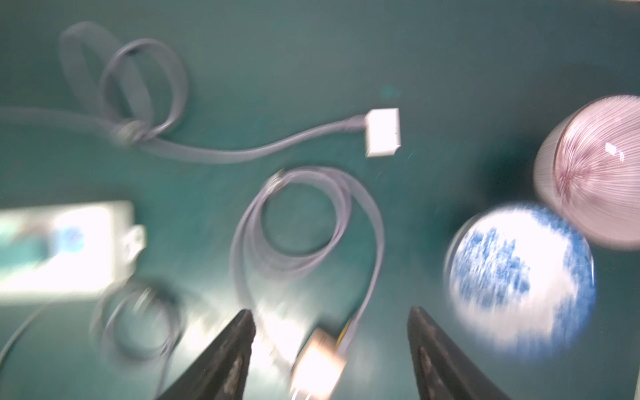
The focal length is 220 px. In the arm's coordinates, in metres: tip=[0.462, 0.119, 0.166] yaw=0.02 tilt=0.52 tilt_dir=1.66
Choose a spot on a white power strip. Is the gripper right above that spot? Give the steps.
White power strip: at (70, 249)
Where the gripper would land: (334, 252)
Offset right in the picture ≈ -0.277 m
Offset up in the picture ≈ 0.005 m
Picture right, in the arm's axes = (cos(yaw), sin(yaw)) = (cos(0.02), sin(0.02)) = (1.000, 0.020)
Picture up, in the arm's axes = (-sin(yaw), cos(yaw)) = (-0.020, 1.000)
Move = offset right * picture right + offset up * picture up = -0.277 * (1.000, 0.020) + 0.005 * (-0.020, 1.000) = (-0.277, -0.001) m
Target = tip + move = (0.462, 0.119) + (-0.277, -0.001) = (0.185, 0.118) m
Length of the move = sqrt((-0.277)^2 + (-0.001)^2) = 0.277 m
Lined up (within 0.02 m)? 0.277 >= 0.02, so no
